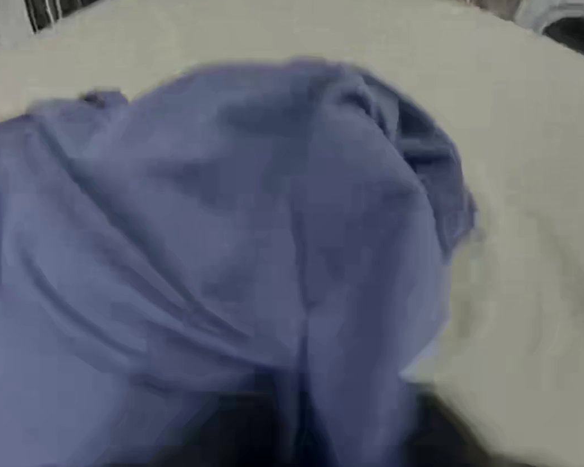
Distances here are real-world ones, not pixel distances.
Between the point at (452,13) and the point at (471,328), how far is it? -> 61.7 cm
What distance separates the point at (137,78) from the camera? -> 24.9 cm
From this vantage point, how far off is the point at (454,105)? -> 22.1 cm
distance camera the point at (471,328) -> 11.8 cm
